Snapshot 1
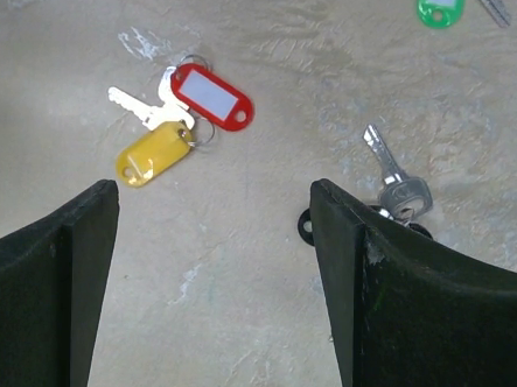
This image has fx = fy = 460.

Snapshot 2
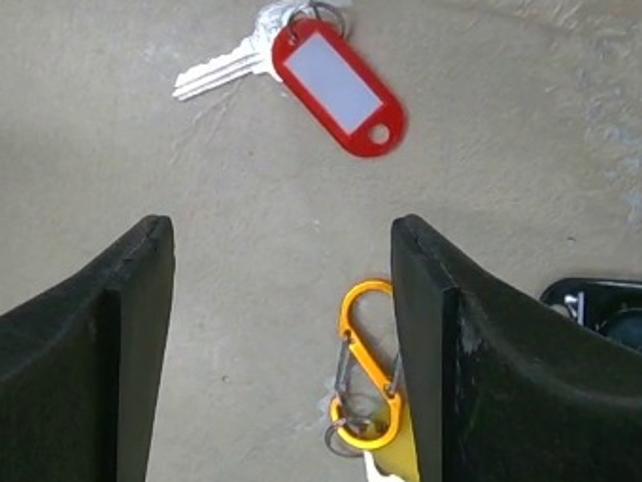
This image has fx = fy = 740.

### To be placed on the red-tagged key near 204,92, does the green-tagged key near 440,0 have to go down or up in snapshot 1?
down

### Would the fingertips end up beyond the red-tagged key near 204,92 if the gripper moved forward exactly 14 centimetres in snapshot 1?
yes

